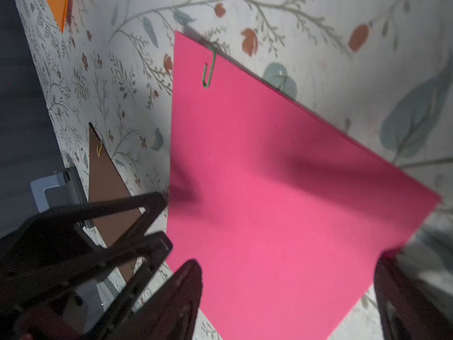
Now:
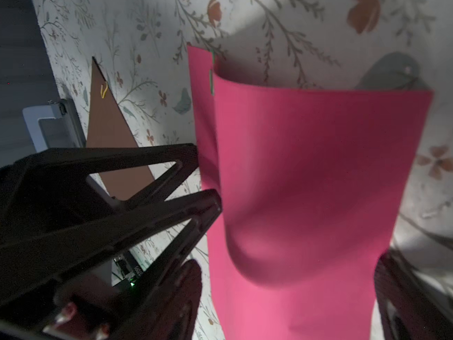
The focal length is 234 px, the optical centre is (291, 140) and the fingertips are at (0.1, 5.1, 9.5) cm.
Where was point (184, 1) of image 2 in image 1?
[148, 61]
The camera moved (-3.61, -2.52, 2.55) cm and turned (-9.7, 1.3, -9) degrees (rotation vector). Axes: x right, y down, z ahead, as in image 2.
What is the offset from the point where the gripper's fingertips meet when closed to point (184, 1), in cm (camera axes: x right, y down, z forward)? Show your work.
Match in image 1: (148, 61)
Lens distortion: small
Without the rotation = (148, 61) rotated by (9.7, -1.3, 9) degrees = (147, -13)
Parallax in x = 147 - 184 = -37 px
Pixels from centre = 147 - 291 = -144 px
Depth = (focal length · move right - pixels from centre · move ahead) / parallax = (234 · (-3.61) - (-144) · 2.55) / (-37) = (-844.74 - (-367.2)) / (-37) = -477.54 / (-37) = 12.9 cm
Right of the camera ≈ -5.9 cm
Down from the camera ≈ -7.2 cm
From the fingertips = (right, down, depth) - fingertips = (-5.9, -7.2, 12.9) - (0.1, 5.1, 9.5) = (-6.0, -12.3, 3.4) cm
Would the fingertips close on that exact spot? no
